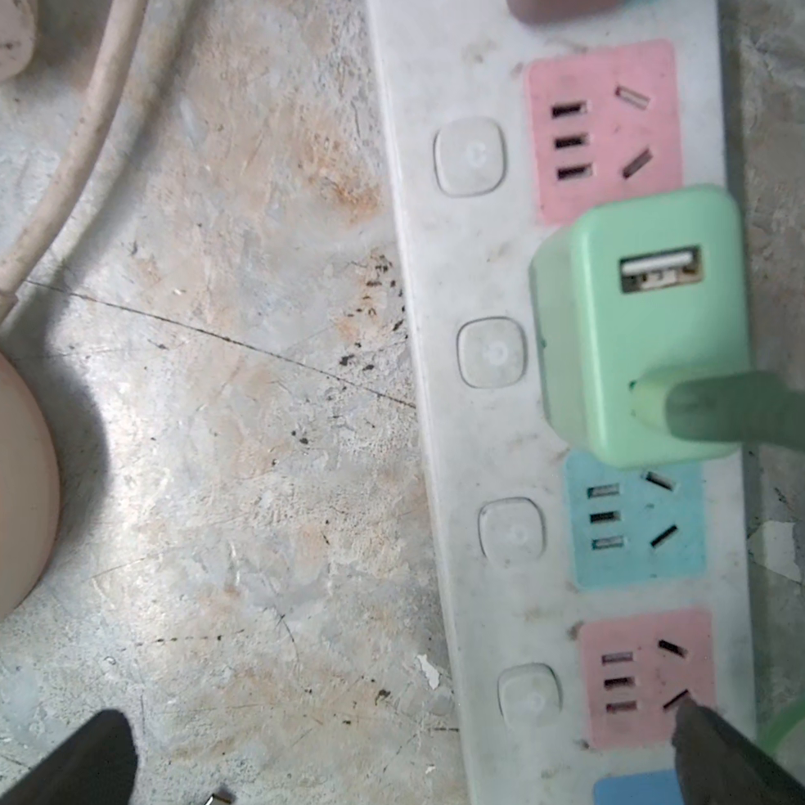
[INFO] gripper centering move for the white power strip: 1.4 cm right, 10.2 cm up.
[INFO] depth at the white power strip: 12.3 cm.
[INFO] the plug located at (636, 276) camera range: 8.7 cm.
[INFO] the plug located at (636, 276) in-plane end effector correction: 3.8 cm right, 6.8 cm up.
